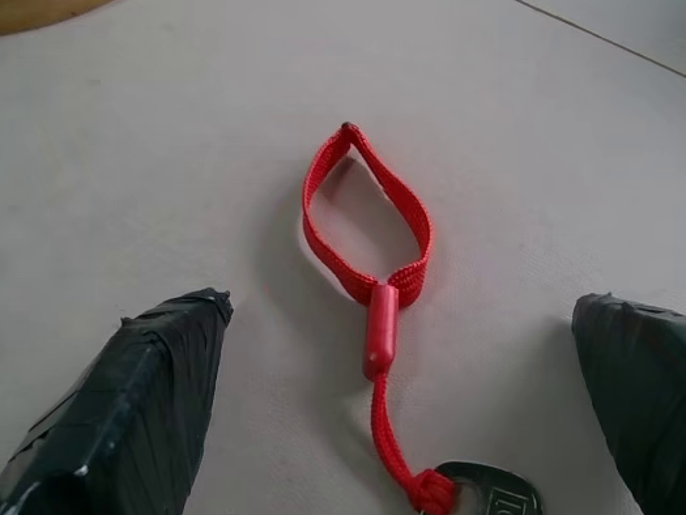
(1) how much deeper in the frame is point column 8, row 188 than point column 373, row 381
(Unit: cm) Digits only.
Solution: 3.1
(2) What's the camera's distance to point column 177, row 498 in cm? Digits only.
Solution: 7.3
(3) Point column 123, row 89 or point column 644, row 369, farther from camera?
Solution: point column 123, row 89
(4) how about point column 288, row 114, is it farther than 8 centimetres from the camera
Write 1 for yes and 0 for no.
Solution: 1
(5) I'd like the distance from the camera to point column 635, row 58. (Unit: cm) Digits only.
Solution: 15.1
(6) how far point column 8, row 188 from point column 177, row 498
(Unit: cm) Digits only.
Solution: 9.7
